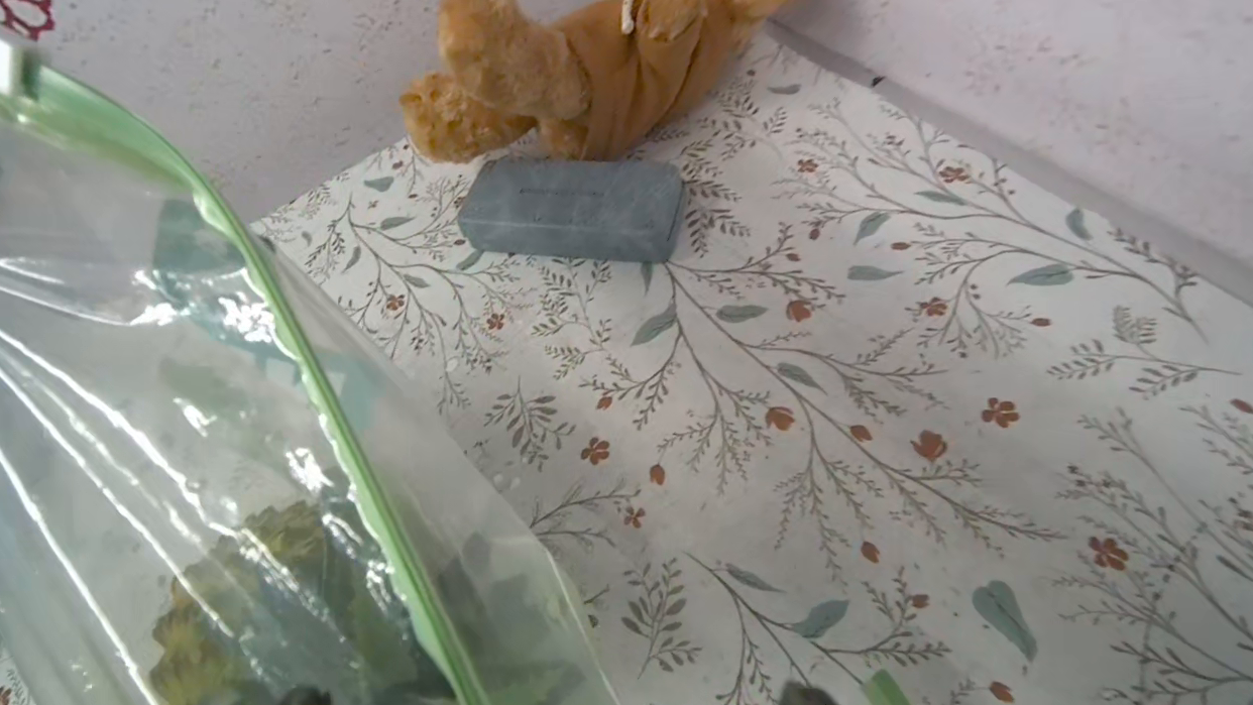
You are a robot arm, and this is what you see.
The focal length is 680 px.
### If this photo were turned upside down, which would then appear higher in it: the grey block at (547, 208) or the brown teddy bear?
the grey block

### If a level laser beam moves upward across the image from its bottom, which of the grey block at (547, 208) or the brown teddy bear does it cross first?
the grey block

